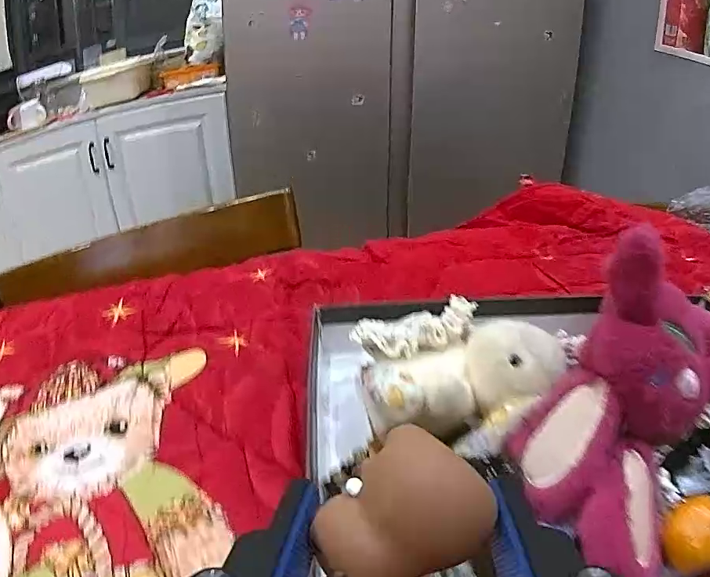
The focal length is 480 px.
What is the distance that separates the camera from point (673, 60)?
83.2 cm

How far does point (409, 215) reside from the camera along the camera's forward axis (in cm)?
129.0

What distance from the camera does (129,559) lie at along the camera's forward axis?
200 mm

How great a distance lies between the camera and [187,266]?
55.6 cm

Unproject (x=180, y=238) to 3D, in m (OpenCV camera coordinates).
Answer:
(-0.209, -0.064, 0.553)

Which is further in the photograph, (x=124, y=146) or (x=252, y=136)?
(x=124, y=146)

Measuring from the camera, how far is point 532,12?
1024mm

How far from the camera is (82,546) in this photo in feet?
0.67

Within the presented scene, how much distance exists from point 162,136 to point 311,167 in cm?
61.1

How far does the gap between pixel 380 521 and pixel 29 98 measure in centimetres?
201.6

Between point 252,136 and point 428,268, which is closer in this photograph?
point 428,268

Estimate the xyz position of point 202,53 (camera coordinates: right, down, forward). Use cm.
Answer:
(-52.5, -80.9, 144.8)

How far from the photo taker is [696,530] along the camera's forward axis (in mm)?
158

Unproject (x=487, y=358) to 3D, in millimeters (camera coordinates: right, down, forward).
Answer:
(64, 33, 226)

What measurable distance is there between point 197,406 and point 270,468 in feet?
0.24

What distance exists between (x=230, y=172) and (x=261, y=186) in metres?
0.43

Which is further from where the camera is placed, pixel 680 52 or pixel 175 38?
pixel 175 38

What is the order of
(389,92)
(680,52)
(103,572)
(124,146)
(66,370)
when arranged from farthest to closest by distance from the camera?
(124,146)
(389,92)
(680,52)
(66,370)
(103,572)

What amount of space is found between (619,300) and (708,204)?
554 mm

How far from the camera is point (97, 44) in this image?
158.5 centimetres

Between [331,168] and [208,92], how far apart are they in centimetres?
56.5

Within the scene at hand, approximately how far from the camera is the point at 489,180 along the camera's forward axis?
1263 millimetres

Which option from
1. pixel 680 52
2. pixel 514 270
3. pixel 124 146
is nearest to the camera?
pixel 514 270
